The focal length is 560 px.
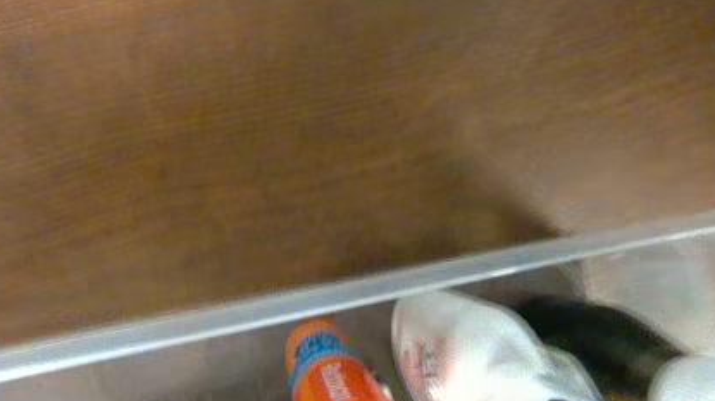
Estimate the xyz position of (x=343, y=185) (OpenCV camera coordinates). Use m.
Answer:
(-0.006, -0.007, 0.257)

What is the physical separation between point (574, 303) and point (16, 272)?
233mm

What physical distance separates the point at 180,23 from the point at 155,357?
0.483 ft

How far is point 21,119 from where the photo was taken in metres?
0.240

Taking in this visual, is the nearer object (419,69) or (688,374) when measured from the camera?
(688,374)

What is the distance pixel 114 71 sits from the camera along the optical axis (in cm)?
24.6

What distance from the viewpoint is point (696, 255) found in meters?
0.200

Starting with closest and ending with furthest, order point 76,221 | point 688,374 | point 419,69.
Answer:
1. point 688,374
2. point 76,221
3. point 419,69

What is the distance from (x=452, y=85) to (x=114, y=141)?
6.07 inches

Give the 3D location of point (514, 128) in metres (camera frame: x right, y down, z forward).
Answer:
(0.075, -0.034, 0.270)

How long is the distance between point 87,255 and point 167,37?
101 millimetres

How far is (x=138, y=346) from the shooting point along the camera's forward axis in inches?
5.80

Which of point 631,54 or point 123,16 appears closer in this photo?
point 123,16

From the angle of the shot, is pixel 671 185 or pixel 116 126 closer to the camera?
pixel 116 126

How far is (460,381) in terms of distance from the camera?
0.513ft

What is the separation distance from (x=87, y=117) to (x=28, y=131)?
2.4cm

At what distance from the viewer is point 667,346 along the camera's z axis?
181mm

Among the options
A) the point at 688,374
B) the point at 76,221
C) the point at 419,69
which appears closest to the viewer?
the point at 688,374

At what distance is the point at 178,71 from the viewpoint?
250 millimetres

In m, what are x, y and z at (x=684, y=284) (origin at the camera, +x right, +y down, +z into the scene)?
(0.126, 0.032, 0.210)

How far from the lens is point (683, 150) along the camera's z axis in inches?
11.13

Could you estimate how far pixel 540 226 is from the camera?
0.270m

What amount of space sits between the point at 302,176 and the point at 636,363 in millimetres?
154
